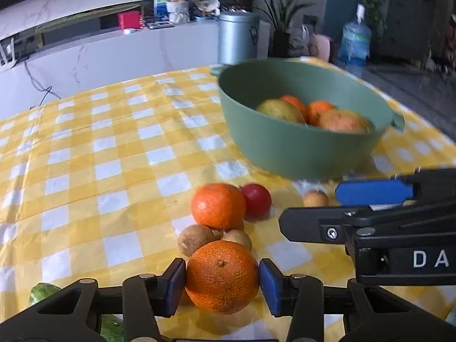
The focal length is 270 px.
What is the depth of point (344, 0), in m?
1.88
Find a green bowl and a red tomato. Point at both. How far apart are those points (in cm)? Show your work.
Green bowl: at (301, 156), depth ≈ 22.8 cm
Red tomato: at (256, 199), depth ≈ 23.3 cm
Difference in the image plane ≈ 5.3 cm
Depth difference = 23.3 - 22.8 = 0.5 cm
Total distance = √(difference in the image plane² + depth difference²) = √(5.3² + 0.5²) = 5.3 cm
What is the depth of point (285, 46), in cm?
180.8
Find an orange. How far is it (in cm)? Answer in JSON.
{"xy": [221, 277], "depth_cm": 13.5}
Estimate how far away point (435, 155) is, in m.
0.34
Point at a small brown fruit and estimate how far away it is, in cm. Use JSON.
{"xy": [316, 198], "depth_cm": 23.5}
